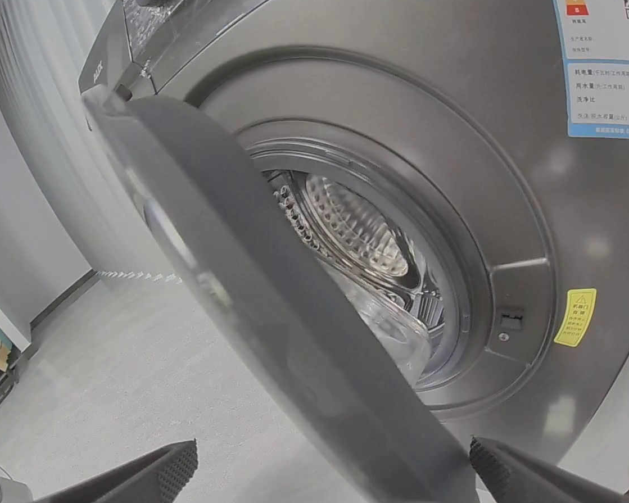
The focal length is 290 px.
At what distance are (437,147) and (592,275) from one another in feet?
0.412

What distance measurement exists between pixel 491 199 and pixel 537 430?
0.870ft

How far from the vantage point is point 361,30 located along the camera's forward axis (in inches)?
5.67

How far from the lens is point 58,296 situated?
8.937 ft

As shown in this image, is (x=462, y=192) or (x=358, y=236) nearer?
(x=462, y=192)

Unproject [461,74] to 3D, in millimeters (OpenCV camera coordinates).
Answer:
(73, -93, 131)

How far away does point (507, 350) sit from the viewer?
0.209 m

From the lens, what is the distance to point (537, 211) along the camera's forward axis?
0.144m

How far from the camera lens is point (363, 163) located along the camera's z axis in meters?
0.200

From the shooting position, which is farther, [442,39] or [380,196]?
[380,196]

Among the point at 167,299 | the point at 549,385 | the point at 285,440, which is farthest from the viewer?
the point at 167,299

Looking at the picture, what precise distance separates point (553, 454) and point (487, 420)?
0.104 metres

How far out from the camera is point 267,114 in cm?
22.0

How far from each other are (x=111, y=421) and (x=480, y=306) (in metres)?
1.339

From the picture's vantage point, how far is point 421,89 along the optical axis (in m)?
0.148

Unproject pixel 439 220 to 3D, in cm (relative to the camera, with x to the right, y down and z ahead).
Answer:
(8.6, -2.3, 19.4)

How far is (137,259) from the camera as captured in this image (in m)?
2.104

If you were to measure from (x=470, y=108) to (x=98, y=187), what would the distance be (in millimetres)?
2325

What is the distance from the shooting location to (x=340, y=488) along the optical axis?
0.494 meters

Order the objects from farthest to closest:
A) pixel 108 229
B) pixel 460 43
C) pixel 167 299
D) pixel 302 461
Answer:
pixel 108 229
pixel 167 299
pixel 302 461
pixel 460 43

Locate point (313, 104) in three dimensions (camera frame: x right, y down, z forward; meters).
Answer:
(-0.001, -0.101, 0.194)

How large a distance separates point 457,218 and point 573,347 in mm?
135

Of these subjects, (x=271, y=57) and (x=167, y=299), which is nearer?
(x=271, y=57)
